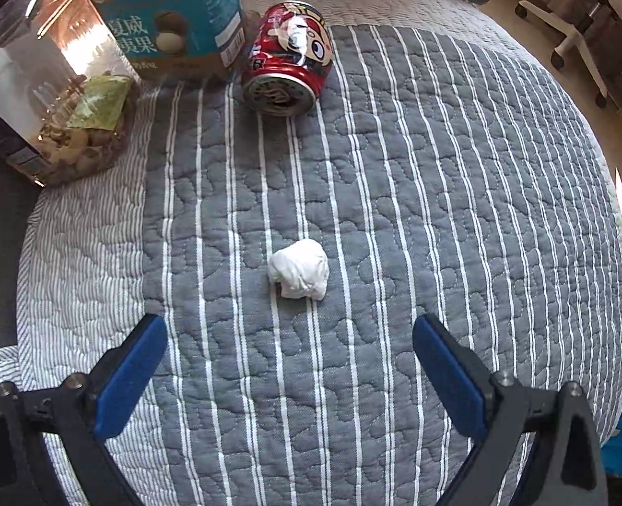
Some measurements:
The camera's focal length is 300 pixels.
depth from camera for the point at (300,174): 183 millimetres
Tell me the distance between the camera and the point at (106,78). 163 millimetres
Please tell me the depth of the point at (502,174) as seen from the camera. 203 millimetres
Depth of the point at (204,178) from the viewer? 178 millimetres
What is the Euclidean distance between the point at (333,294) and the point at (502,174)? 175 millimetres
